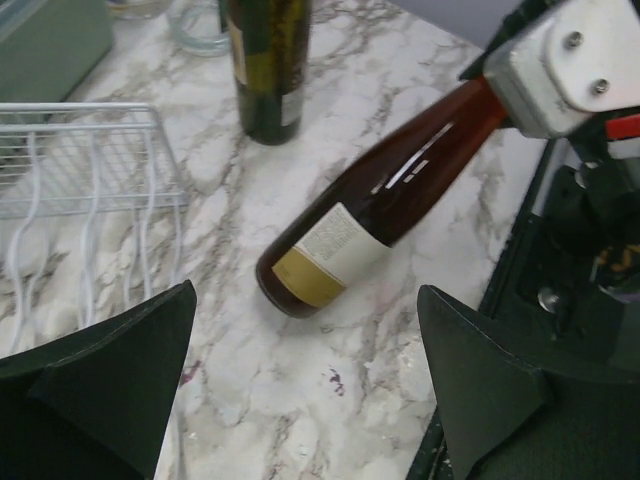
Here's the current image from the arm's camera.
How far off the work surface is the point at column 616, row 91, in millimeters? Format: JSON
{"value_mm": 282}

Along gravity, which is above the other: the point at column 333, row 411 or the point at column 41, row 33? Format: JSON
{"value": "point at column 41, row 33"}

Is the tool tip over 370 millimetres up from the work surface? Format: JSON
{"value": false}

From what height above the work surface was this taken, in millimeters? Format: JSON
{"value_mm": 375}

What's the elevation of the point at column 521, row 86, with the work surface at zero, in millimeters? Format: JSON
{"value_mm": 275}

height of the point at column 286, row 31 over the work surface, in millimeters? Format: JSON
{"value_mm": 150}

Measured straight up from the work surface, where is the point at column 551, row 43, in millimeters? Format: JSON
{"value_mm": 289}

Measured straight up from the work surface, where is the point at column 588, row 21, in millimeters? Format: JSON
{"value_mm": 295}

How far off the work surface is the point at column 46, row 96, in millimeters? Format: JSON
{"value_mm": 26}

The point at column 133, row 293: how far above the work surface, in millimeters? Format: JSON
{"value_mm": 0}

